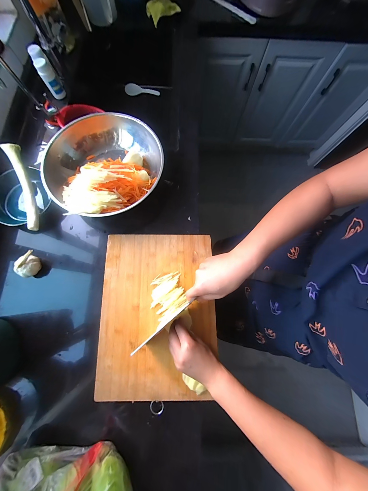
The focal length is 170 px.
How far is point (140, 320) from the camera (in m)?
0.41
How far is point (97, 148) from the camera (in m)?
0.42
